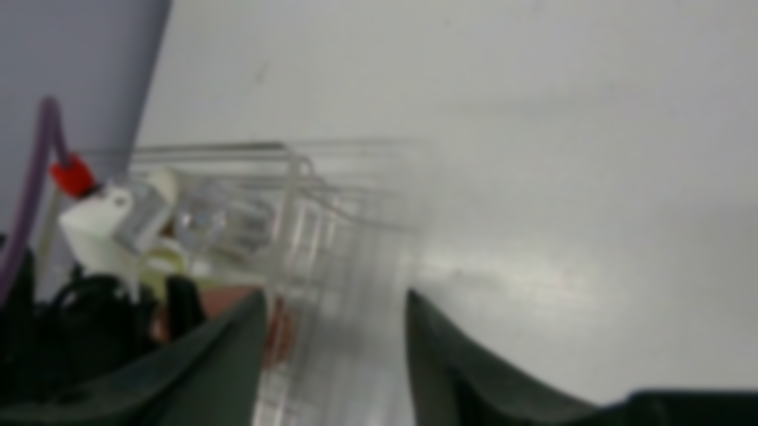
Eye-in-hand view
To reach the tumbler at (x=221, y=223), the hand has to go left.
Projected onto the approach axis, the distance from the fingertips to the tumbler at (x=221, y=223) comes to 20.5 cm.
